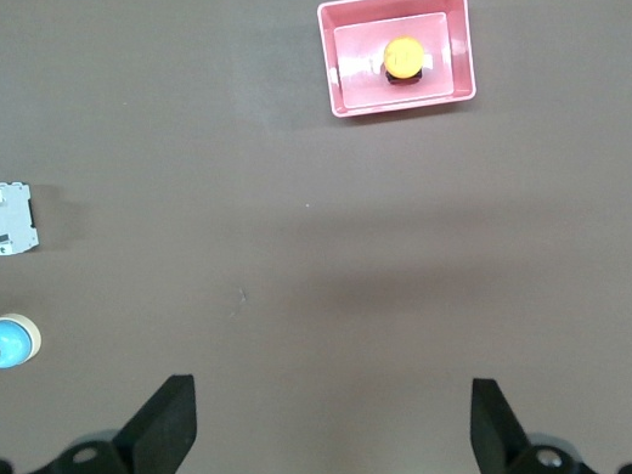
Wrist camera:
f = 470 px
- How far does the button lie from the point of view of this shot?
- 448 millimetres
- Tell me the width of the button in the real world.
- 37 millimetres
